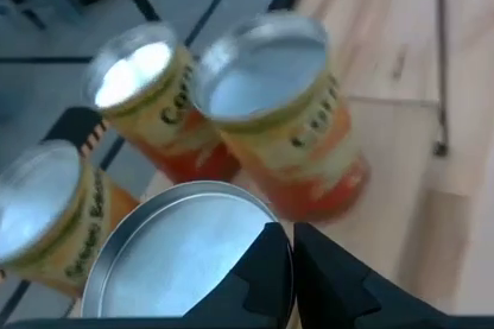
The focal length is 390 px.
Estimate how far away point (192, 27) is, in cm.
219.3
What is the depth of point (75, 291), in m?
0.198
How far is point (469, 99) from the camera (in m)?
0.290
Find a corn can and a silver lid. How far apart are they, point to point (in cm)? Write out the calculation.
Corn can: at (271, 102), depth ≈ 15.8 cm
Silver lid: at (26, 197), depth ≈ 19.0 cm
Offset in the image plane ≈ 12.7 cm
Depth offset = 19.0 − 15.8 = 3.2 cm
Straight-line distance = √(offset in the image plane² + depth offset²) = √(12.7² + 3.2²) = 13.1 cm
